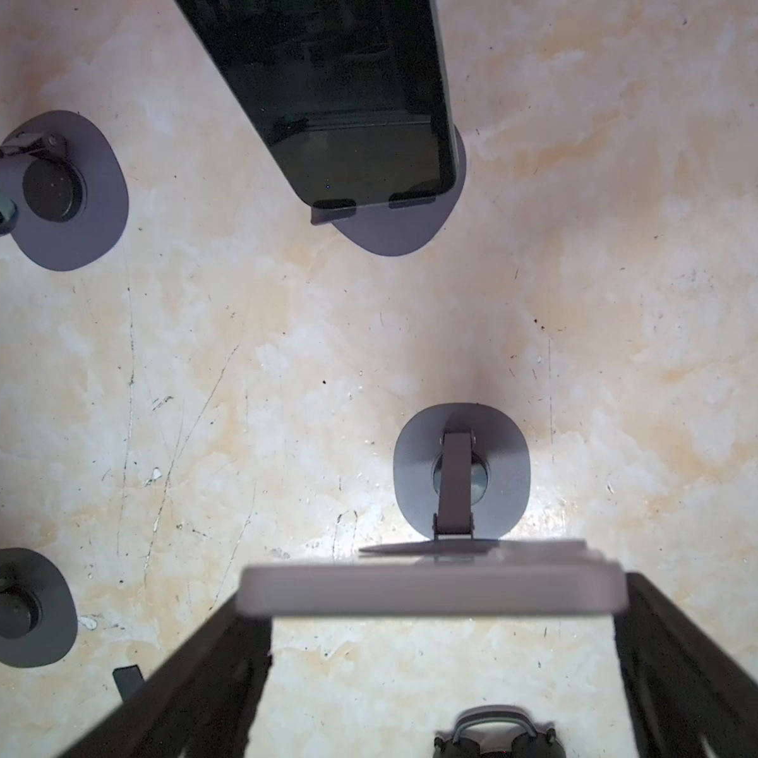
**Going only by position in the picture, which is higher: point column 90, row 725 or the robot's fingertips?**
The robot's fingertips.

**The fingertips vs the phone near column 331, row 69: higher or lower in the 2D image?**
Lower.

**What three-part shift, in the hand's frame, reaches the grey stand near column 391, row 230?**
Left 27 mm; up 45 mm; forward 188 mm.

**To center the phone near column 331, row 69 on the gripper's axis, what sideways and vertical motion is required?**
Left 33 mm; up 107 mm.

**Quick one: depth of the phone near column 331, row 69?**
135 mm.

